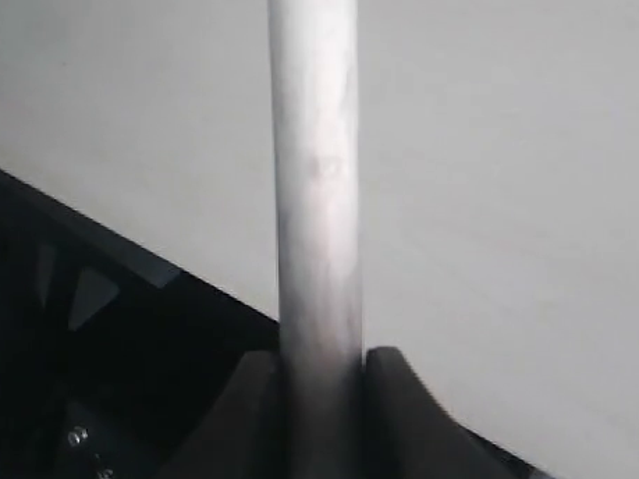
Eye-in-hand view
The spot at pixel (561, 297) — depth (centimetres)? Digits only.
25.4
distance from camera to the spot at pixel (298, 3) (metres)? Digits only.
0.096
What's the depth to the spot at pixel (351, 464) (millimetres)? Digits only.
107
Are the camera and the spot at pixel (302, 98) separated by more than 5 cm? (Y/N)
Y
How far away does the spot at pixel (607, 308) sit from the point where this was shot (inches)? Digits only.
9.7
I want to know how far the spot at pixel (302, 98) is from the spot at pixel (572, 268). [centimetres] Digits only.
18.1
